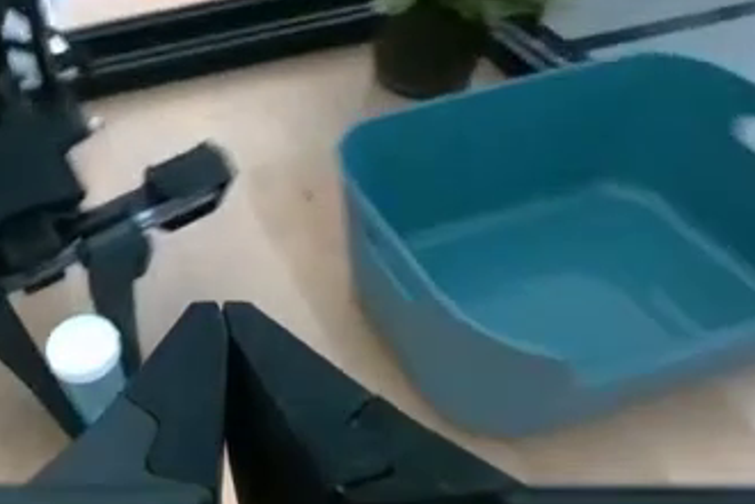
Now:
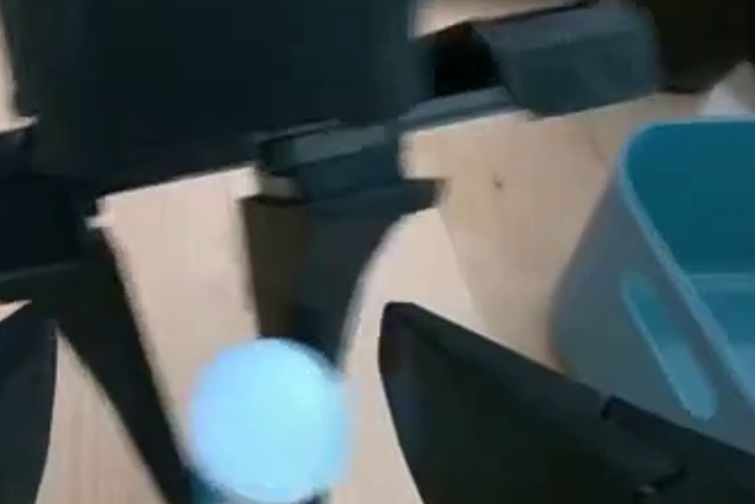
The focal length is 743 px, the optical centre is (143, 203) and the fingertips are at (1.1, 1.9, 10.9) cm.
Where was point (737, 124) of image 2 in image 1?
[411, 112]
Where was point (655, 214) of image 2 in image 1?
[369, 192]
